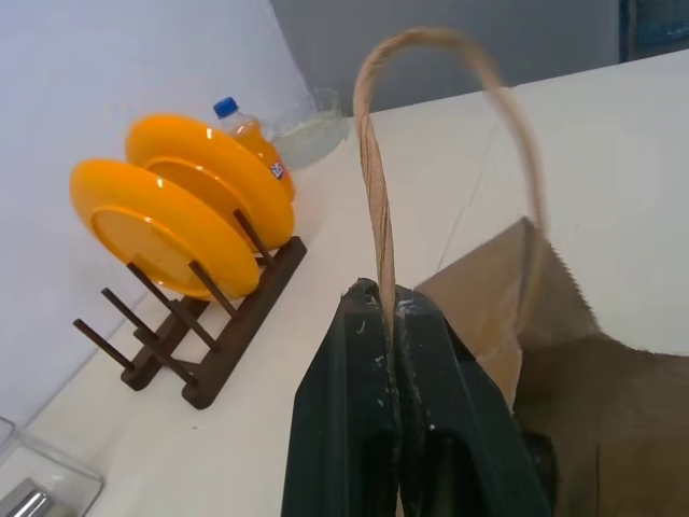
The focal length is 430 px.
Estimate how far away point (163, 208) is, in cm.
33.1
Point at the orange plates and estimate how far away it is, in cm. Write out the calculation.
Position in the image: (172, 217)
Edges: (71, 173), (253, 289)
Size in the image = √((253 − 71)² + (289 − 173)²) = 216 px
Real size ≈ 18.0 cm
Distance = focal length × real size ÷ size in the image = 430 × 18.0 ÷ 216 = 35.8 cm
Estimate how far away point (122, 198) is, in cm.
33.3
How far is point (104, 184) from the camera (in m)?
0.330
